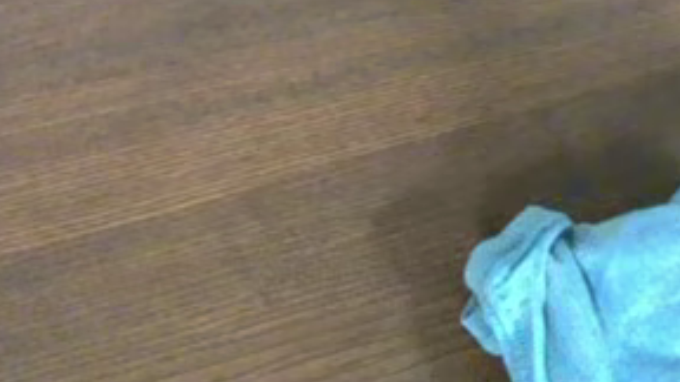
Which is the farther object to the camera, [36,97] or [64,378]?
[36,97]

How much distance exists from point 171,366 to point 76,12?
0.535 ft

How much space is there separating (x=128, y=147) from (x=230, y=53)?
0.062 meters

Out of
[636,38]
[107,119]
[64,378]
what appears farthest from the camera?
[636,38]

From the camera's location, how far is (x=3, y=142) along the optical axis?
0.345m

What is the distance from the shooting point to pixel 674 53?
38.1 centimetres

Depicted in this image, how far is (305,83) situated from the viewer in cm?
36.2

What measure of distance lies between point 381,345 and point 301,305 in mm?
39

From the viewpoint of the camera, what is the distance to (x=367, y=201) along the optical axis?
35.0cm

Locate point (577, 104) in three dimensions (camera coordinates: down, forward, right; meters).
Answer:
(-0.041, 0.370, 0.116)

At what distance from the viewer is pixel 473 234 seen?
1.147 ft

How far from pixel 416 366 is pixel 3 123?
206 mm

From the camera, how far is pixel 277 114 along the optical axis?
1.172 ft

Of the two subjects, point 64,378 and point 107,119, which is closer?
point 64,378

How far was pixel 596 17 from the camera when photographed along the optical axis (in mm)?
383

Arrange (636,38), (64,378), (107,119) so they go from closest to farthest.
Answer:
(64,378) < (107,119) < (636,38)

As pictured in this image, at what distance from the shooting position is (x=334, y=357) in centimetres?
33.1

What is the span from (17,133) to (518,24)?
23.4 centimetres

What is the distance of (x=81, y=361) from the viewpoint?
32.3 centimetres

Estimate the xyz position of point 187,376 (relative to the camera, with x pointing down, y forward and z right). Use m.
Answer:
(0.079, 0.324, -0.064)

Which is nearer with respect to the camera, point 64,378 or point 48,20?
point 64,378

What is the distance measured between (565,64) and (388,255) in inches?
5.13

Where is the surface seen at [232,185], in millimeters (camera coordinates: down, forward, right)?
(-2, 347, -46)
